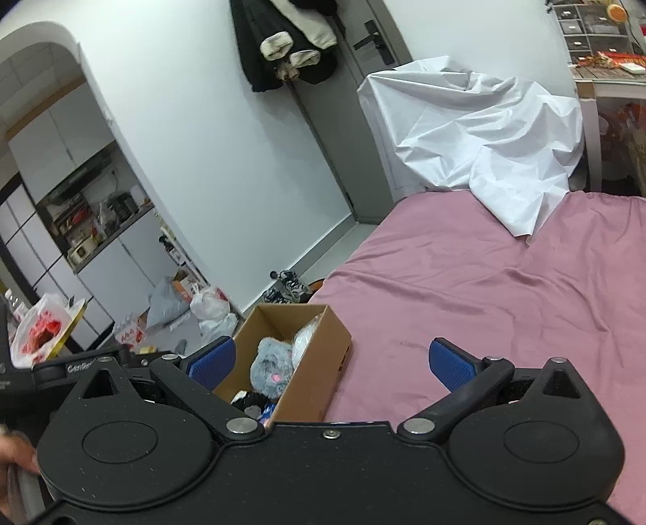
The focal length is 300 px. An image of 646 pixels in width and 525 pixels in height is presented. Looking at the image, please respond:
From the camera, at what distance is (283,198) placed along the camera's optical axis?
156.1cm

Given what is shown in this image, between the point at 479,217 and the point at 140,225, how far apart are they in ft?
7.830

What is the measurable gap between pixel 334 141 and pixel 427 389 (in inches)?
58.52

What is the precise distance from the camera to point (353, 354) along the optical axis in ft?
1.452

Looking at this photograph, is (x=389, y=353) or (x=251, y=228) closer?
(x=389, y=353)

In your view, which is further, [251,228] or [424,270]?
[251,228]

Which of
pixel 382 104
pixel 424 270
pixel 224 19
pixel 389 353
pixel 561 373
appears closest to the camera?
pixel 561 373

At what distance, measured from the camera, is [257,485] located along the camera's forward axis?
0.131 feet

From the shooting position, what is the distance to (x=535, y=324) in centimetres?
31.5

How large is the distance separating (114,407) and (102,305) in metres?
2.621

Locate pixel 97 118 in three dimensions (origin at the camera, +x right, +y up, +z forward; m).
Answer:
(-1.940, 1.228, 1.697)

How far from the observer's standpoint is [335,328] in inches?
16.39

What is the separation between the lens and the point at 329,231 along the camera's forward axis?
1782 millimetres

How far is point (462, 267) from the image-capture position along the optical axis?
46.9 centimetres

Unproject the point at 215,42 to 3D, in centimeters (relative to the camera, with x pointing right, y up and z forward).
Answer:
(-58.2, 112.5, 112.1)

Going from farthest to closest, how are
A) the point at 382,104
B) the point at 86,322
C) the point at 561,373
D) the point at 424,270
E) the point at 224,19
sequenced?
1. the point at 86,322
2. the point at 224,19
3. the point at 382,104
4. the point at 424,270
5. the point at 561,373

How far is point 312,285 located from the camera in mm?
1530

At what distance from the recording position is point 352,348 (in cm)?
45.5

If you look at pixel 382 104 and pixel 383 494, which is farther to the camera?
pixel 382 104

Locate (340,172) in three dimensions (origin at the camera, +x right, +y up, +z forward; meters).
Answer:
(0.055, 0.548, 1.700)

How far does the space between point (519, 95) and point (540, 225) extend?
542 mm

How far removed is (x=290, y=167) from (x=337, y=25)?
79.4cm

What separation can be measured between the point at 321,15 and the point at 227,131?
27.88 inches
